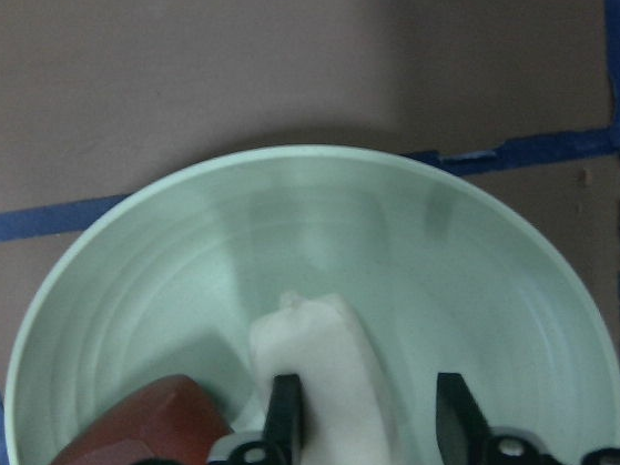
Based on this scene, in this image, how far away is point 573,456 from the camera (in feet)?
0.569

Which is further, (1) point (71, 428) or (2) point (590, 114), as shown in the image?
(1) point (71, 428)

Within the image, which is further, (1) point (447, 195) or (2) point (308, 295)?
(2) point (308, 295)

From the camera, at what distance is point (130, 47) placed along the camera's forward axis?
166 millimetres

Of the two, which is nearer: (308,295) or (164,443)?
(164,443)

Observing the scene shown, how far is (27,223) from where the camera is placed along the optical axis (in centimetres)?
18.3

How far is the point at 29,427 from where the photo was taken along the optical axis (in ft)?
0.569

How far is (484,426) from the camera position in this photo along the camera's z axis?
0.123 meters

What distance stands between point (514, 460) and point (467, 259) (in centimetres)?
7.1

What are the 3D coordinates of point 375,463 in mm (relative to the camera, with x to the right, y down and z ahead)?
(21, 73, 163)

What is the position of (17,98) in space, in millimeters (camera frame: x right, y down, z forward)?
(-97, -44, 172)

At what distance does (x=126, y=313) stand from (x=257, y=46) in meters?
0.100

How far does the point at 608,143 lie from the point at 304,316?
0.380ft

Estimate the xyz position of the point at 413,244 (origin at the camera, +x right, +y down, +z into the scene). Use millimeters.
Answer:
(34, 4, 169)

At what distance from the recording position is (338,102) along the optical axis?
167 millimetres

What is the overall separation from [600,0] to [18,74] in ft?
0.614

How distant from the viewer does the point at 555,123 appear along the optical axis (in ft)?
0.541

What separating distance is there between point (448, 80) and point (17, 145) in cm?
14.5

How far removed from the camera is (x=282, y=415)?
0.432 ft

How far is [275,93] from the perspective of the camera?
0.167 metres

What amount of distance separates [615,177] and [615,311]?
1.91 inches
